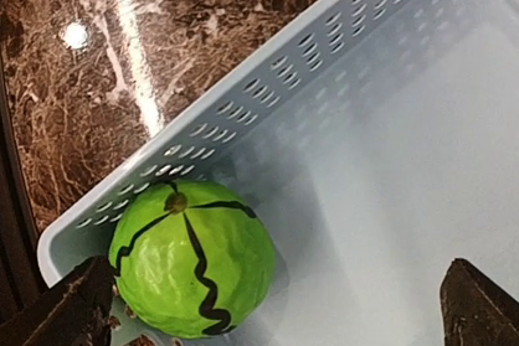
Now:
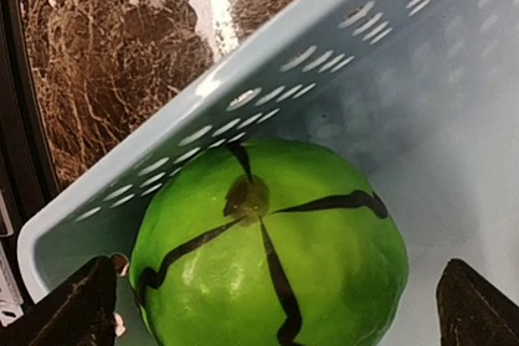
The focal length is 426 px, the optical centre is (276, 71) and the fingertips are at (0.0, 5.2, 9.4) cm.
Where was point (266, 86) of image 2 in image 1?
[184, 144]
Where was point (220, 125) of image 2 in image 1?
[160, 167]
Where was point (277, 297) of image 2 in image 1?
[193, 249]
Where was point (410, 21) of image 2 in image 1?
[271, 110]
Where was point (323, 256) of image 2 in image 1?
[216, 229]
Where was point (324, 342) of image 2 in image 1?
[220, 278]
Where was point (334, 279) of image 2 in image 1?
[222, 242]
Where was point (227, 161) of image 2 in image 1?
[165, 187]
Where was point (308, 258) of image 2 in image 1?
[208, 229]
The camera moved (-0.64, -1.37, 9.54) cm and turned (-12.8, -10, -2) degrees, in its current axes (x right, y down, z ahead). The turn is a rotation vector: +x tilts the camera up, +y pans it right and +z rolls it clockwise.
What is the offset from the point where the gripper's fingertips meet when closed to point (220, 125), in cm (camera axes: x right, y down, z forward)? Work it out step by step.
Match in image 1: (160, 167)
Lens distortion: too large to triangulate
Estimated depth ≈ 10.1 cm
Right of the camera = (x − centre x) × depth ÷ focal length = (220 − 276) × 10.1 ÷ 426 = -1.3 cm
Down from the camera = (y − centre y) × depth ÷ focal length = (125 − 71) × 10.1 ÷ 426 = 1.3 cm
From the fingertips = (right, down, depth) − fingertips = (-1.3, 1.3, 10.1) − (0.0, 5.2, 9.4) = (-1.3, -3.9, 0.7) cm
Would closing now pinch that exact spot? no
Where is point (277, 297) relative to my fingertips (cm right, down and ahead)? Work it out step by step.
Match in image 1: (193, 249)
Lens distortion: noticeable, but triangulation still works here
With the camera's turn undone = (193, 249) rotated by (12.8, 10, 2) degrees = (267, 141)
Disparity in y = 141 − 297 = -156 px
Pixels from centre = 141 − 71 = 70 px
Depth = (focal length × move down − pixels from centre × move ahead) ÷ disparity = (426 × (-1.37) − 70 × 9.54) ÷ (-156) = (-583.62 − 667.8) ÷ (-156) = -1251.42 ÷ (-156) = 8.0 cm
Right of the camera ≈ 0.0 cm
Down from the camera ≈ 4.7 cm
From the fingertips = (right, down, depth) − fingertips = (0.0, 4.7, 8.0) − (0.0, 5.2, 9.4) = (0.0, -0.5, -1.4) cm
Would closing now pinch that exact spot? maybe
